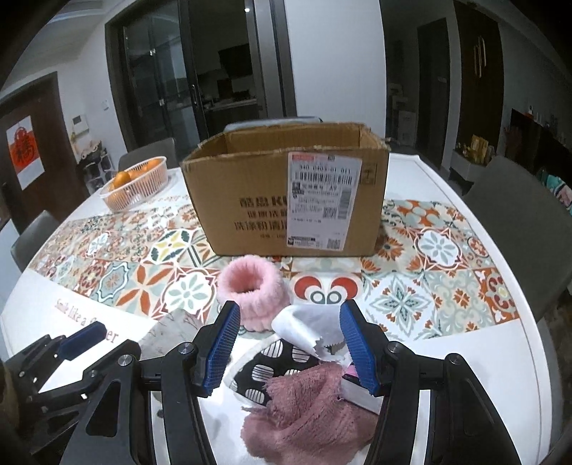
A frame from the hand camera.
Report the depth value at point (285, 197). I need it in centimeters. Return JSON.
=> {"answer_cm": 23.6}
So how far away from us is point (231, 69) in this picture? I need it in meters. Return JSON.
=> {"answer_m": 2.626}
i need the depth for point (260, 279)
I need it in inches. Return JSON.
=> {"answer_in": 9.1}
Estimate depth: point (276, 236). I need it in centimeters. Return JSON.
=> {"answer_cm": 27.6}
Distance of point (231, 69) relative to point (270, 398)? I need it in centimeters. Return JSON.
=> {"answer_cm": 397.8}
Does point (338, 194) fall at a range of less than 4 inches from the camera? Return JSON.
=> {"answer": false}
